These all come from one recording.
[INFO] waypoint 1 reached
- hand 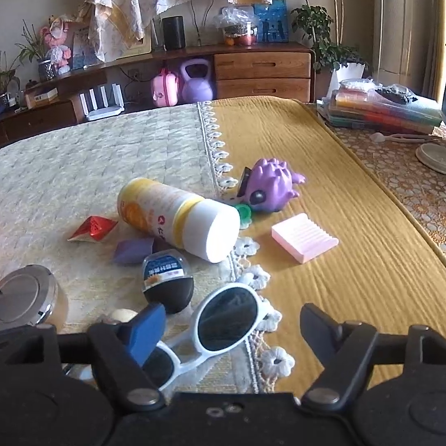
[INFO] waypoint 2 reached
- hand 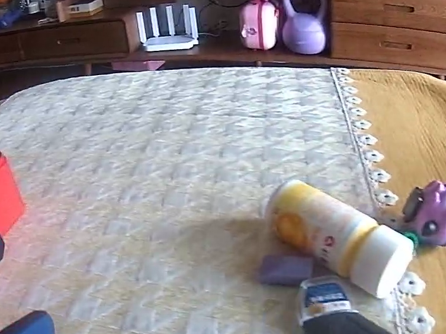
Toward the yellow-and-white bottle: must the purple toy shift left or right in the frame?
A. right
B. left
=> B.
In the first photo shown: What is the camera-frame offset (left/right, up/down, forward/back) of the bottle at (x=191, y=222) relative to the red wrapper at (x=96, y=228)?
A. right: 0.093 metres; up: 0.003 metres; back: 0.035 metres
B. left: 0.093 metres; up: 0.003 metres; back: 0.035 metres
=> A.
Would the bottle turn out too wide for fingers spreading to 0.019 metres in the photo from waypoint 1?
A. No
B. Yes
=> B.
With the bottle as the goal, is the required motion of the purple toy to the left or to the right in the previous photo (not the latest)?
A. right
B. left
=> B.
